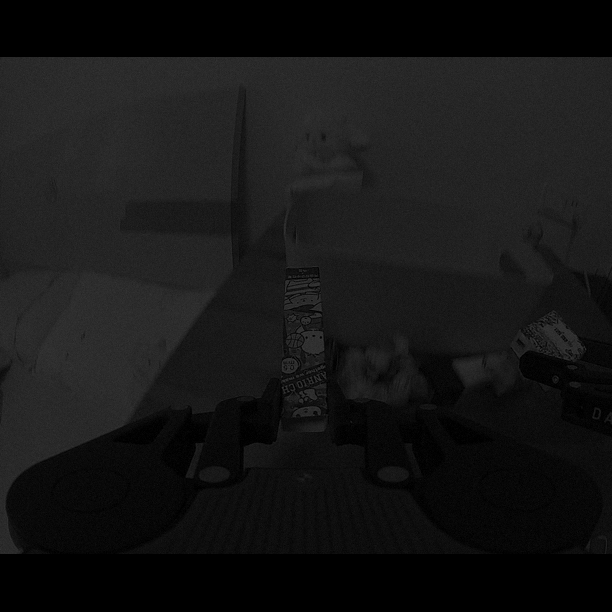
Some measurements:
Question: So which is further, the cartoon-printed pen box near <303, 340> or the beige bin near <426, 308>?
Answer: beige bin

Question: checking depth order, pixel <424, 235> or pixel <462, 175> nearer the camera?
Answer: pixel <424, 235>

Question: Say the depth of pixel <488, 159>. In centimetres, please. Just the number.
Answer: 58.4

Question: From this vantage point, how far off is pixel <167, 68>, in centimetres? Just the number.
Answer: 56.7

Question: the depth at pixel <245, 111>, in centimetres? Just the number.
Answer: 63.4

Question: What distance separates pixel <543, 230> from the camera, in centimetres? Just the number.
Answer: 58.5

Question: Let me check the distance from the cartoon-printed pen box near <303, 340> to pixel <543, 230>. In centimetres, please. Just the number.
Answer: 77.6

